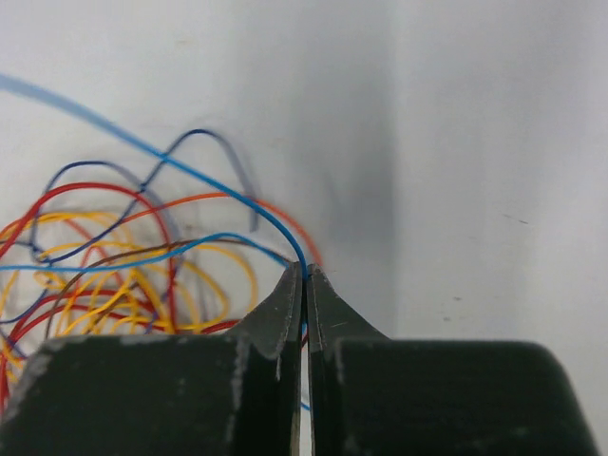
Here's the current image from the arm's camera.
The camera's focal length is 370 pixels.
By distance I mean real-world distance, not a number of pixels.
Straight-line distance, pixel (358, 143) to pixel (556, 15): 81 mm.
The range from the camera to pixel (358, 143) is 154 mm.
The depth of pixel (556, 15) is 130 mm.
Of pixel (306, 278) and pixel (338, 80), the one in front from the camera's view is pixel (306, 278).
Of pixel (252, 16) and pixel (512, 89), the more remote from the camera is pixel (252, 16).
Along the camera's viewing axis, pixel (466, 300) is 149 mm out.
Straight-line distance, pixel (306, 278) to pixel (466, 300): 69 mm.
